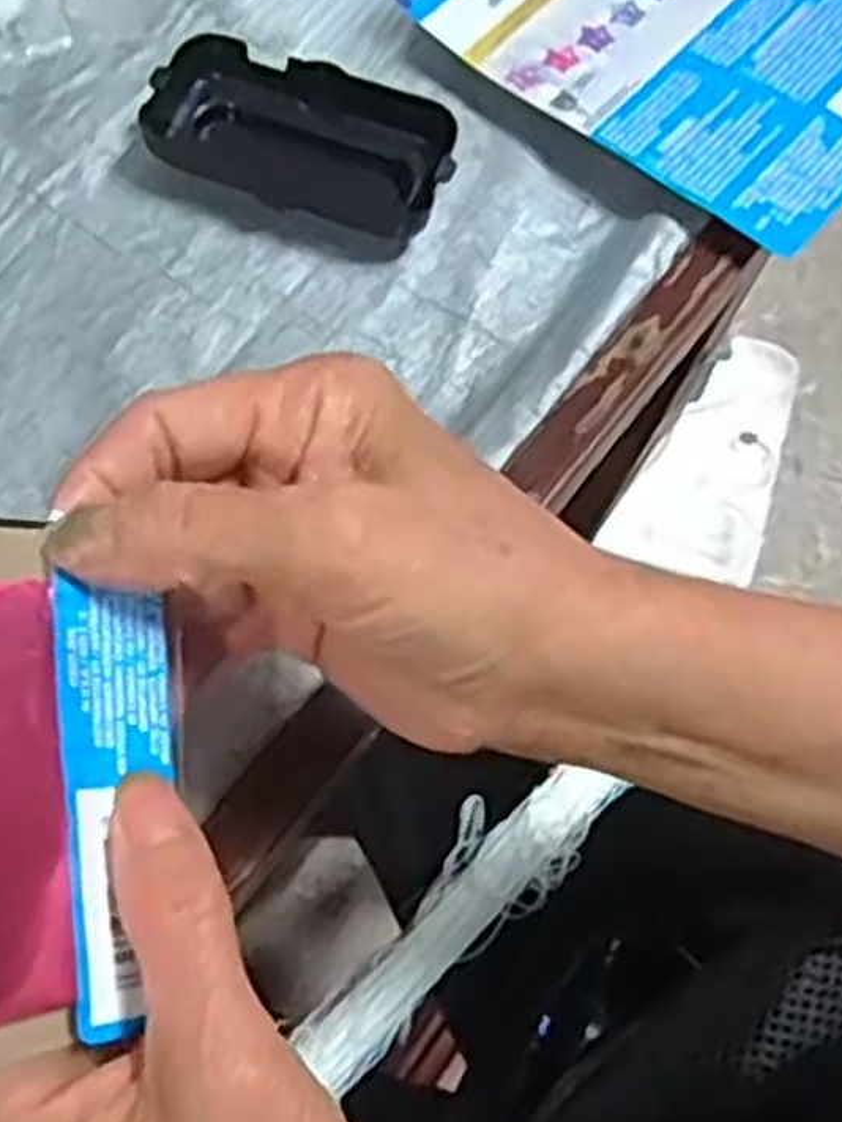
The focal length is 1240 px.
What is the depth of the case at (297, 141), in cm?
45.3
